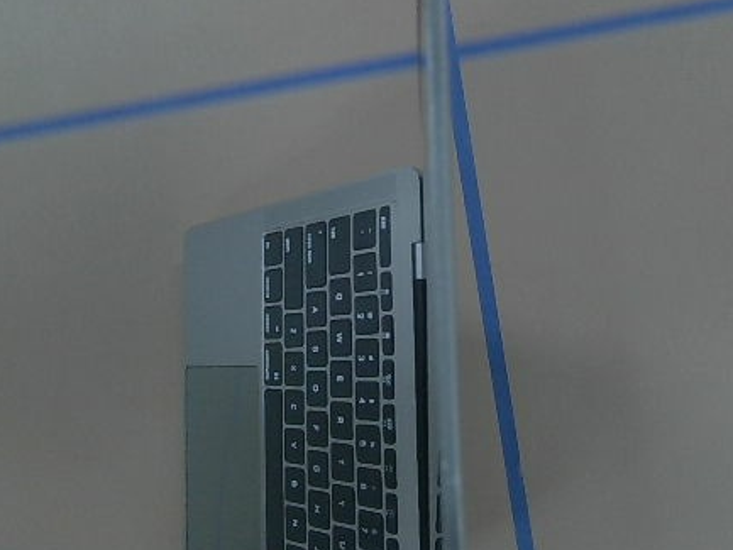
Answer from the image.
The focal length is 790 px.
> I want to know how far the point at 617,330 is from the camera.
approx. 0.469 m
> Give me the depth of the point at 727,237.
approx. 0.462 m
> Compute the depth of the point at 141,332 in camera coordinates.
approx. 0.506 m
